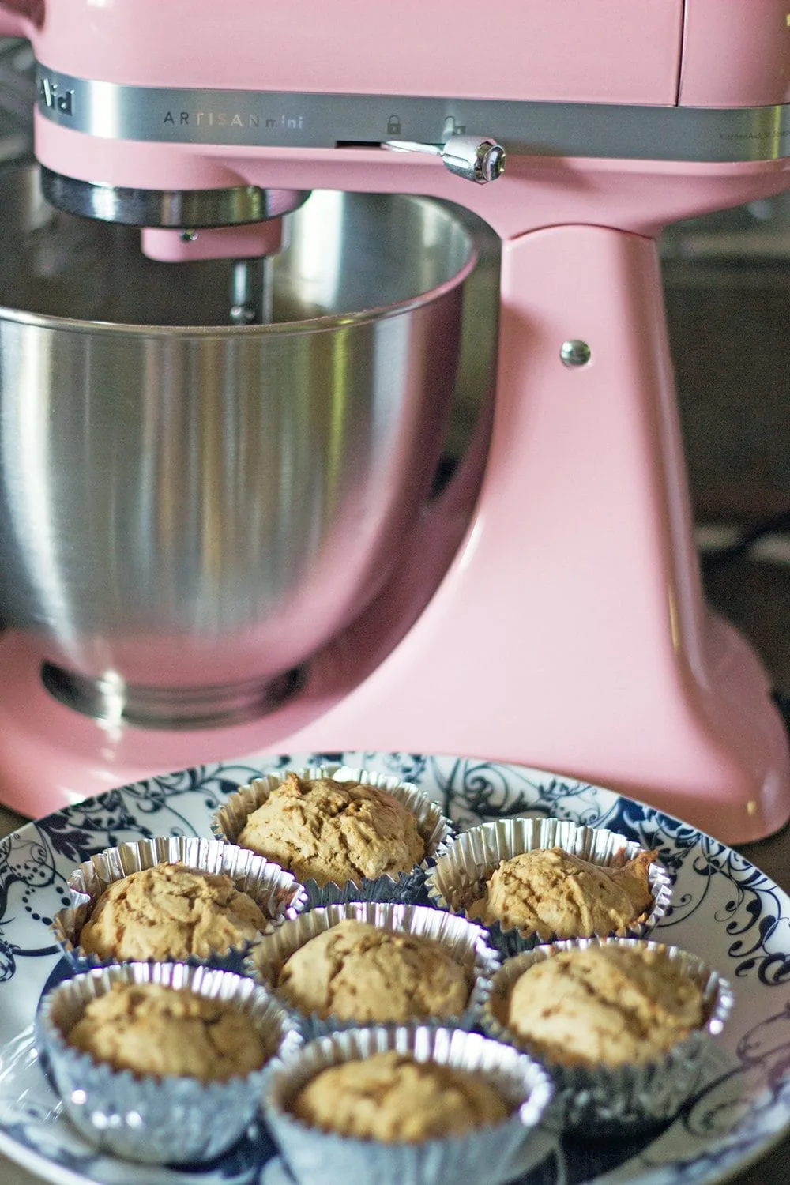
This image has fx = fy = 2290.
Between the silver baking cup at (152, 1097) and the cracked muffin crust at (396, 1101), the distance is 7.0 cm.
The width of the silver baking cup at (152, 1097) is 7.1 cm.
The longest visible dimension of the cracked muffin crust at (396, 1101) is 6.0 cm.
